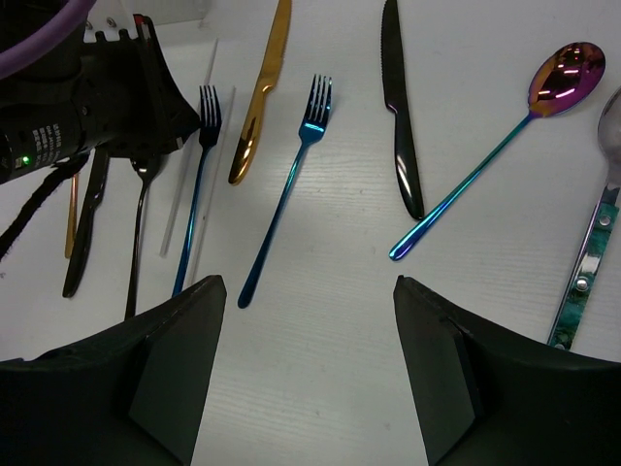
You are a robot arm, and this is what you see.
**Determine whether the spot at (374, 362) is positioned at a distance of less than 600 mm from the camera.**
yes

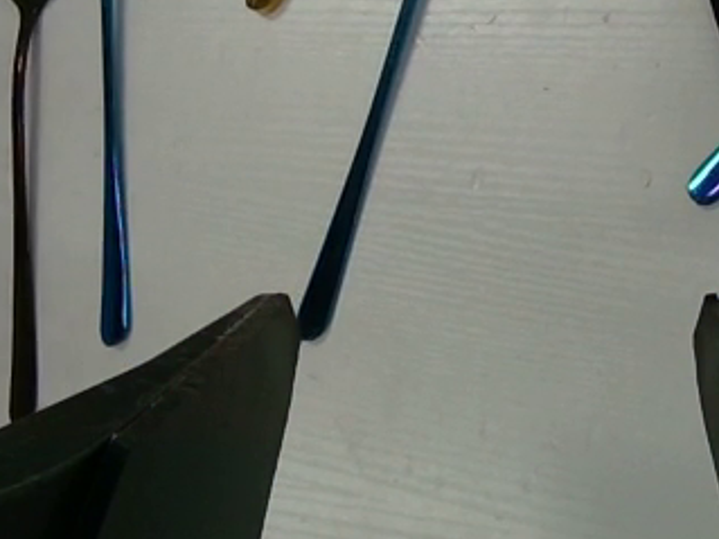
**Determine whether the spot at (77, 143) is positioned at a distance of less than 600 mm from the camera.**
yes

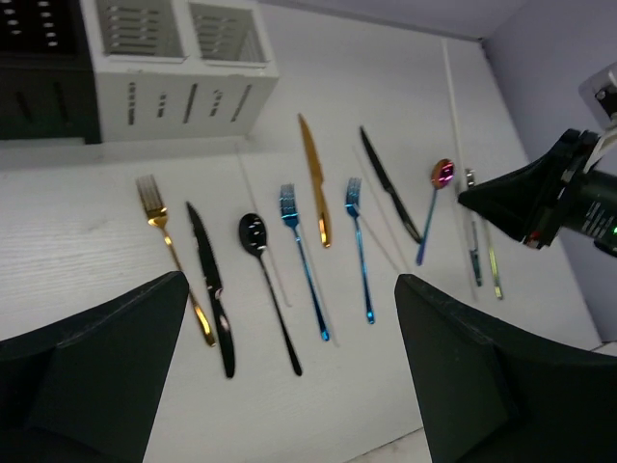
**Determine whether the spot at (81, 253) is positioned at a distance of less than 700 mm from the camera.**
yes

